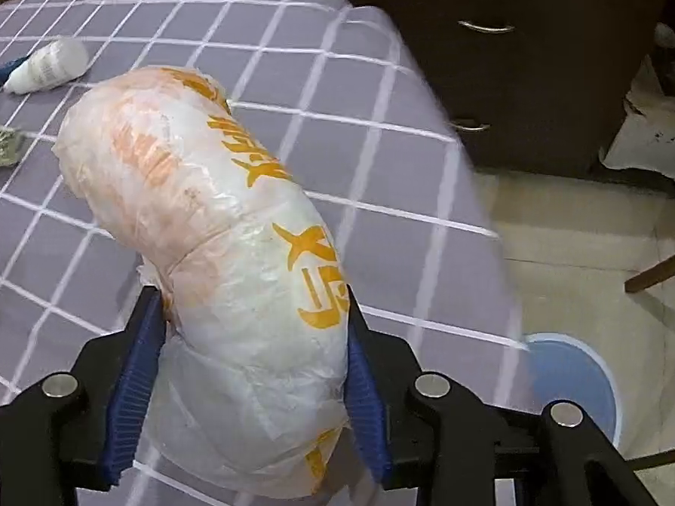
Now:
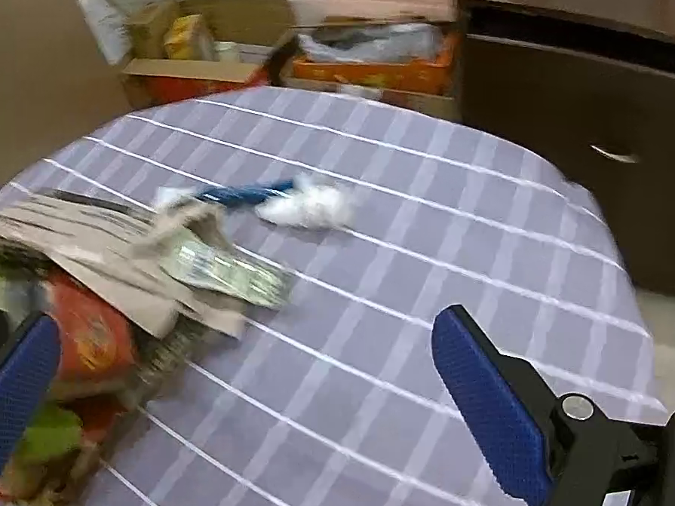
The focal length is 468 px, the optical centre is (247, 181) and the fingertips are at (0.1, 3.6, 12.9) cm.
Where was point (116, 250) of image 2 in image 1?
out of view
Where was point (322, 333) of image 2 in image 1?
[41, 186]
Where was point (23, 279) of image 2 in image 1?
out of view
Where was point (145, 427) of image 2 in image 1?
out of view
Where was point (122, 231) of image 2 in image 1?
out of view
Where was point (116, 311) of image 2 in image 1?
out of view
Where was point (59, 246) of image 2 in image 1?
out of view
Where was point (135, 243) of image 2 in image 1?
out of view
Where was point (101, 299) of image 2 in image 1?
out of view
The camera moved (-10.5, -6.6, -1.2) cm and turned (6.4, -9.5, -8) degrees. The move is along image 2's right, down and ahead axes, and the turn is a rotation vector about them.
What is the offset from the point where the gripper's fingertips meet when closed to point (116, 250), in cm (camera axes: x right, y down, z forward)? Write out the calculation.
Same point in image 1: out of view, so can't triangulate
Depth ≈ 22.5 cm
Right of the camera ≈ -6.5 cm
Down from the camera ≈ 3.5 cm
From the fingertips = (right, down, depth) - fingertips = (-6.5, 3.5, 22.5) - (0.1, 3.6, 12.9) = (-6.6, -0.1, 9.6) cm
Between the fingers? no
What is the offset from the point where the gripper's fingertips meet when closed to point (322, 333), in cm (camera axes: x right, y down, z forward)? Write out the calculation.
Same point in image 1: (41, 186)
Lens distortion: too large to triangulate
Depth ≈ 23.7 cm
Right of the camera ≈ 4.0 cm
Down from the camera ≈ 8.1 cm
From the fingertips = (right, down, depth) - fingertips = (4.0, 8.1, 23.7) - (0.1, 3.6, 12.9) = (3.9, 4.5, 10.8) cm
Between the fingers? no
